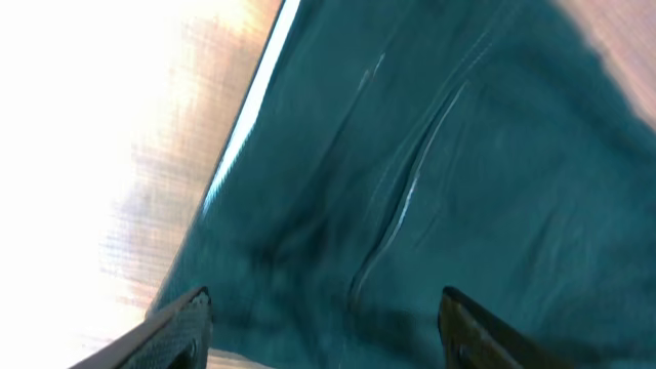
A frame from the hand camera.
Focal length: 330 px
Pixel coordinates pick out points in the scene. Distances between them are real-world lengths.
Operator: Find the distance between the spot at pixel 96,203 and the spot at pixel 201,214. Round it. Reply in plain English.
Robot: Best guess: 4 cm.
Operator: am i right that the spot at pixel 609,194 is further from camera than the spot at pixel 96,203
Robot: yes
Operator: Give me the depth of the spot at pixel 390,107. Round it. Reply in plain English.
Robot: About 19 cm.
